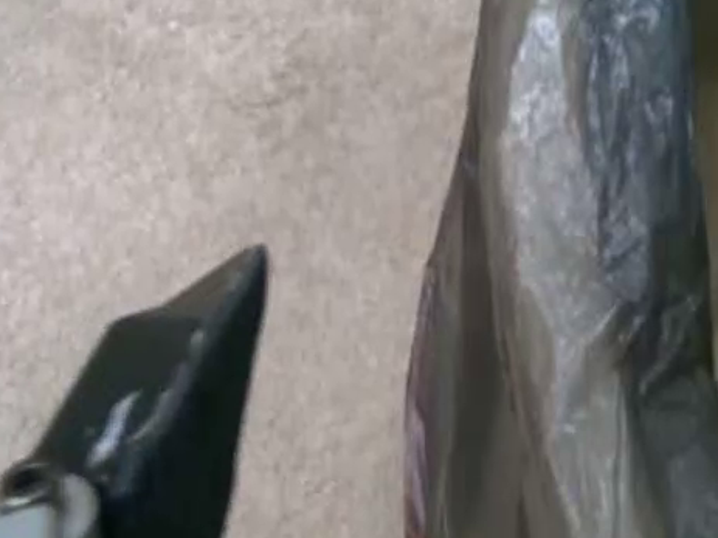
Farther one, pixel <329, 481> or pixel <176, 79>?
pixel <176, 79>
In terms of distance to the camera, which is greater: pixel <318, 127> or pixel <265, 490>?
pixel <318, 127>
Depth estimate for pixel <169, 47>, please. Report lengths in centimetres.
about 36.5 cm
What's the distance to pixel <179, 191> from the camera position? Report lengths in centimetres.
about 34.4 cm
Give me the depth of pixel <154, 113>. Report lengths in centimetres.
about 35.4 cm
